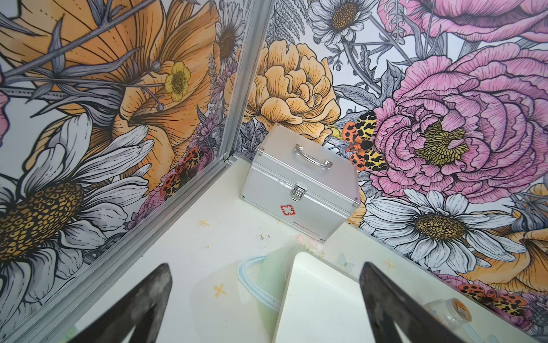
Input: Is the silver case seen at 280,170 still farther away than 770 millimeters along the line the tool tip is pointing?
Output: no
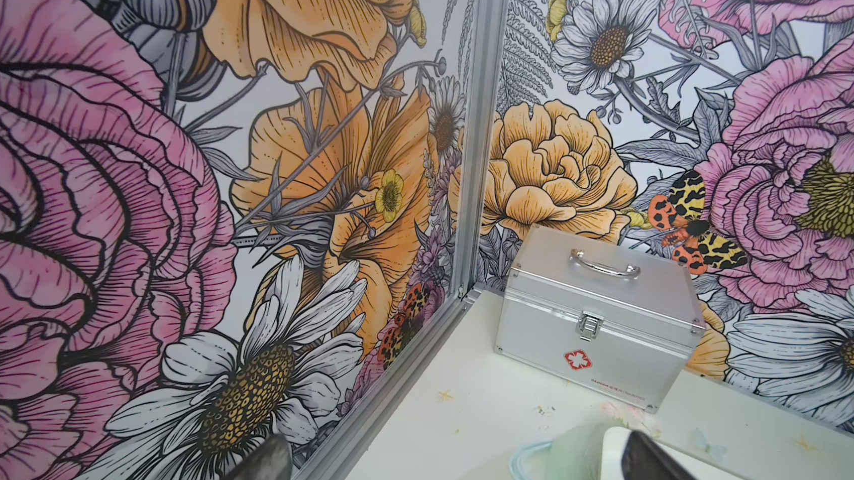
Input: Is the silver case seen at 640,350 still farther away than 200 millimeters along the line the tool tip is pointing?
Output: yes
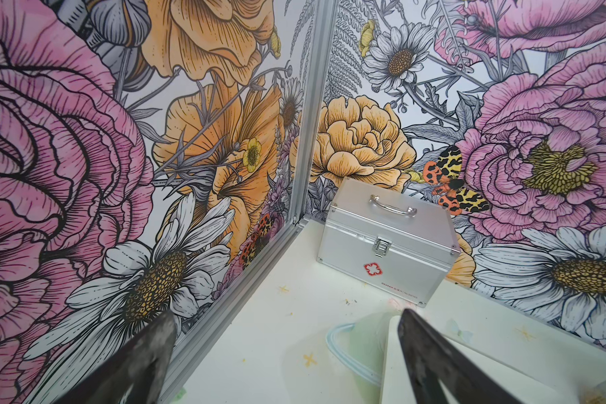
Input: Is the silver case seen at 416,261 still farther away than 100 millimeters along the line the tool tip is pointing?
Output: yes
